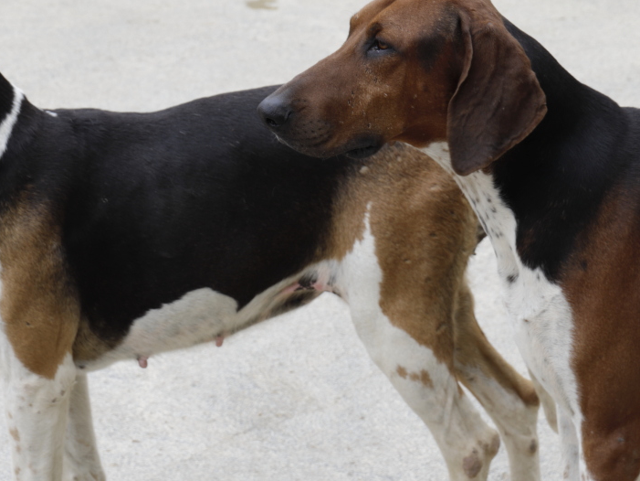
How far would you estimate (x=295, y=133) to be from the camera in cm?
305

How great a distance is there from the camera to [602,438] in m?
3.09

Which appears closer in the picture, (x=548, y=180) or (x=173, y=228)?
(x=548, y=180)

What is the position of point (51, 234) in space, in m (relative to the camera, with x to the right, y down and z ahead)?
(-0.76, -0.02, 3.59)

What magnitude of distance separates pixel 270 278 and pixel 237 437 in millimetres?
1141

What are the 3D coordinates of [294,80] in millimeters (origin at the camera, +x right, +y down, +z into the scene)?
(-63, -388, 3120)

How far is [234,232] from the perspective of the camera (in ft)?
12.1

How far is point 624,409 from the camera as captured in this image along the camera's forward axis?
3076 mm

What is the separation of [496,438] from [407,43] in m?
1.43

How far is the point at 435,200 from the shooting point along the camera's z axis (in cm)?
368

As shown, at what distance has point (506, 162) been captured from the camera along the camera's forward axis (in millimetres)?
3093

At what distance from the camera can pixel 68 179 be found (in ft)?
11.9

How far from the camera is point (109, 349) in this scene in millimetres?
3780

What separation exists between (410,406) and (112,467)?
1.28 metres

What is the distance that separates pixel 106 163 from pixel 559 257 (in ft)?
4.52

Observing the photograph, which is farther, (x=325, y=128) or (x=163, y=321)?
(x=163, y=321)

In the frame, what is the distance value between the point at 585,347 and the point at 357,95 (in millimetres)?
796

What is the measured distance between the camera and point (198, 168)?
372 centimetres

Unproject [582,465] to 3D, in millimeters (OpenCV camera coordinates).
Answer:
(640, 550, 3170)

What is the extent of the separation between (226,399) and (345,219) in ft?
4.91

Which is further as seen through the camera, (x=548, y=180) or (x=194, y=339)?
(x=194, y=339)
